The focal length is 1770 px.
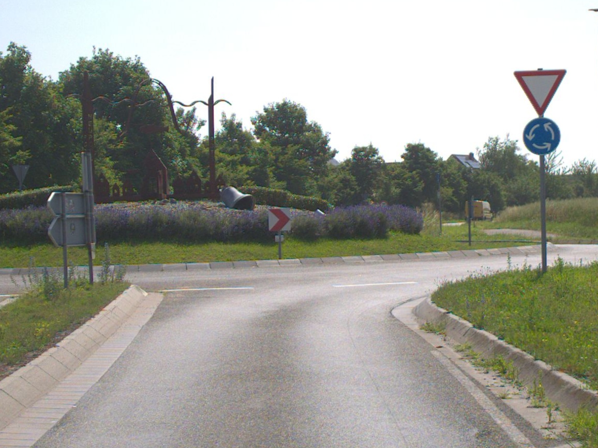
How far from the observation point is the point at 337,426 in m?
10.9

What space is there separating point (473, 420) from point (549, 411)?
685 mm

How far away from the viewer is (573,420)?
11.1 m

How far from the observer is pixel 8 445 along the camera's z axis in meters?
9.97

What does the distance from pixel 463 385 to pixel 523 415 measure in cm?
214

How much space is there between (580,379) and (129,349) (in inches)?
239

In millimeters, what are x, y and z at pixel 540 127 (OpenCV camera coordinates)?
(3808, -1502, 27908)

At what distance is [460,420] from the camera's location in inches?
440

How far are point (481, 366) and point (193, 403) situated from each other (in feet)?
12.3

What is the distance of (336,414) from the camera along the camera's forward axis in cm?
1158

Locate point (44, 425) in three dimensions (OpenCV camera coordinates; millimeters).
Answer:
(-1576, 1239, 10990)

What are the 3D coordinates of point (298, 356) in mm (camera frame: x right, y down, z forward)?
(-9, 1258, 16945)

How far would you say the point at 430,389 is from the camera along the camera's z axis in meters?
13.2

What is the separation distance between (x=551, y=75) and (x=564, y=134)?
957mm

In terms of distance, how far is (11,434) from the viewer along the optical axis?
10.4 m

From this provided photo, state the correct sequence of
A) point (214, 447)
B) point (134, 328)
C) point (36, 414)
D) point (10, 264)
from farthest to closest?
point (10, 264) → point (134, 328) → point (36, 414) → point (214, 447)

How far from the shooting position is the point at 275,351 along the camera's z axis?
57.8 feet

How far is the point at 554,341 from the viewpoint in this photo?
1536 cm

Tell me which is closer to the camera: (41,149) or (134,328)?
(134,328)

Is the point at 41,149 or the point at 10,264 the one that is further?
the point at 41,149

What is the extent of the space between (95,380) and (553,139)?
1513 cm

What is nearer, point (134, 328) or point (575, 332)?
point (575, 332)

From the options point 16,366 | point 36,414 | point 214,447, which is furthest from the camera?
point 16,366
